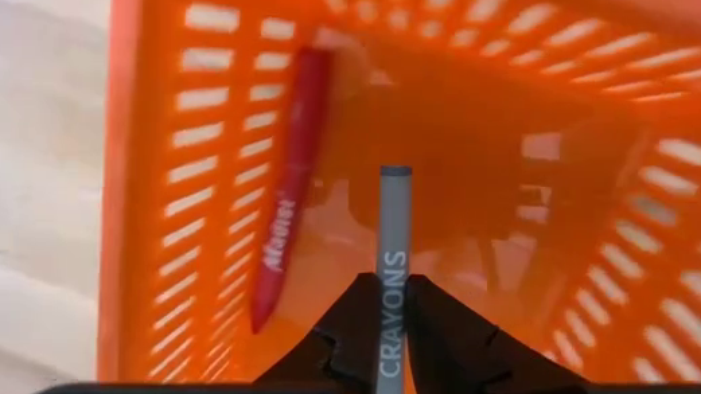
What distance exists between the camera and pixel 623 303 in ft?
0.359

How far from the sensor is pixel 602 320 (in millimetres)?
114

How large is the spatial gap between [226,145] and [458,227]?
67 millimetres

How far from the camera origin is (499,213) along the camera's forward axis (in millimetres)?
121

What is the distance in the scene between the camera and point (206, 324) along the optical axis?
4.69 inches

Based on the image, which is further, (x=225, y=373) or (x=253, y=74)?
(x=225, y=373)

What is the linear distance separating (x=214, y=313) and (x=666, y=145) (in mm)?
124

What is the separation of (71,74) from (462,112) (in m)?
0.114

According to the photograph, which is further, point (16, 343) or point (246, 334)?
point (16, 343)

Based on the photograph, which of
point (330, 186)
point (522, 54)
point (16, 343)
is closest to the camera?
point (522, 54)

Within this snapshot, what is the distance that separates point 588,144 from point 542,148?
0.011 metres

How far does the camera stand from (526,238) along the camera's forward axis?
122 millimetres

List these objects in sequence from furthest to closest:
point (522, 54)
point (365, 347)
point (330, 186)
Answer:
point (330, 186) > point (522, 54) > point (365, 347)

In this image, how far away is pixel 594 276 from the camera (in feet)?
0.390

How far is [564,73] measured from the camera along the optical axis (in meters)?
0.103

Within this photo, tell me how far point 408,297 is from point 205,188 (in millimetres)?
52

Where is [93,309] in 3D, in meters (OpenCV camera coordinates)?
(-0.095, 0.042, 0.159)

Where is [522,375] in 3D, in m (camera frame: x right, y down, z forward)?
(0.024, 0.025, 0.059)

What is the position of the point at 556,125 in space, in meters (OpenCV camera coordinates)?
(0.052, -0.018, 0.111)

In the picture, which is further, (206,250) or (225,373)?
(225,373)

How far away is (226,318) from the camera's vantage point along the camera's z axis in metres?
0.127

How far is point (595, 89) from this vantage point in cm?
10.6
